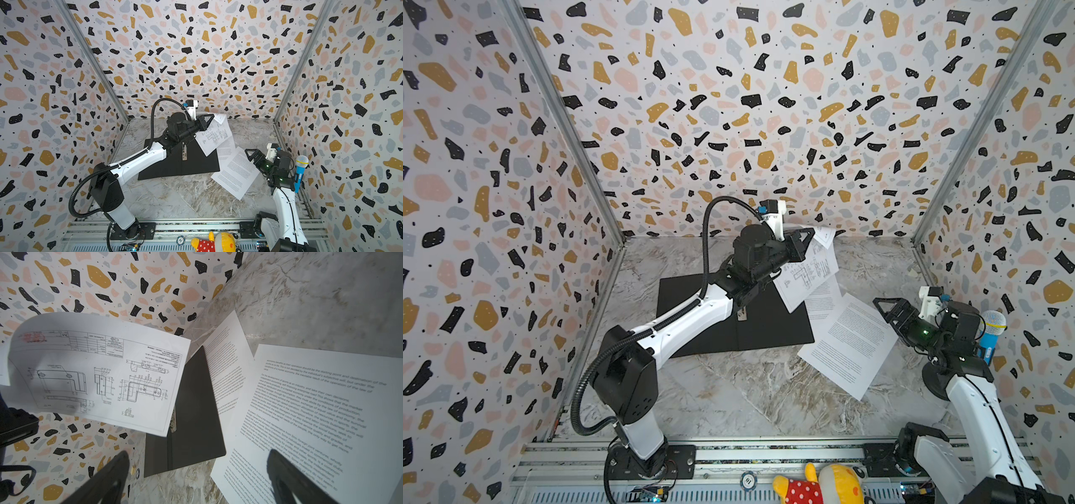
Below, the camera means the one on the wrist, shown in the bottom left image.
Prompt: If we only count the gripper's forward direction, how far is the folder at pixel x=197, y=405 from the fingertips?
Response: 0.279 m

Prompt: What distance along the pointing axis separates the jaws from the drawing sheet at pixel x=98, y=374?
Response: 0.135 m

Prompt: Could you work out how far sideways the hand has to go to line up with the drawing sheet at pixel x=98, y=374?
Response: 0.152 m to the left

Prompt: By how much, and which way, is the folder at pixel x=197, y=405 off to the side of the gripper?
Response: 0.002 m to the left

